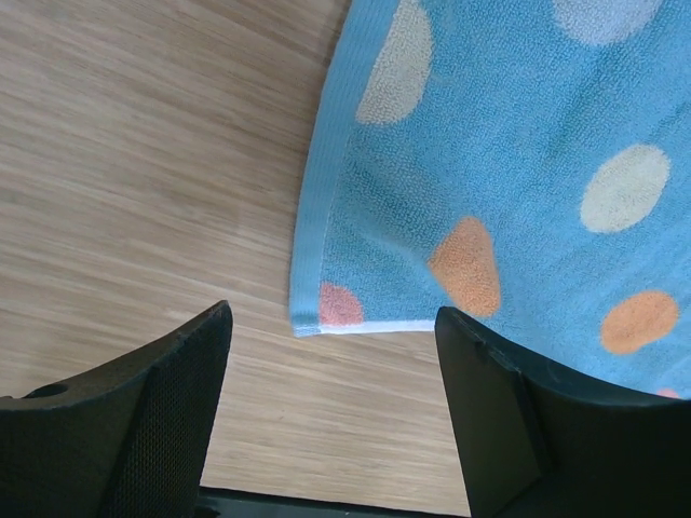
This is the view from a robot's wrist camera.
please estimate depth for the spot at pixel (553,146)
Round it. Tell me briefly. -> It's about 18 centimeters away.
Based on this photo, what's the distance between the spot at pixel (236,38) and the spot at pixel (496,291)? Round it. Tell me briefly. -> Straight line: 16 centimeters.
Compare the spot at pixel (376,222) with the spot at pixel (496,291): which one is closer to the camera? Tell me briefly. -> That would be the spot at pixel (376,222).
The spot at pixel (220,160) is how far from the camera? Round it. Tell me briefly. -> Looks like 16 centimeters.
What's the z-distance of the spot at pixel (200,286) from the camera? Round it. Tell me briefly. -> I'd estimate 19 centimeters.
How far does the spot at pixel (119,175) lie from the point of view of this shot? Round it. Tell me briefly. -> Its depth is about 16 centimeters.
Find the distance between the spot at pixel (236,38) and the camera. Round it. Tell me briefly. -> Estimated at 14 centimeters.
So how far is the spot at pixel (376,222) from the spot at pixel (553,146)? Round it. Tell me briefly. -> About 8 centimeters, straight-line.
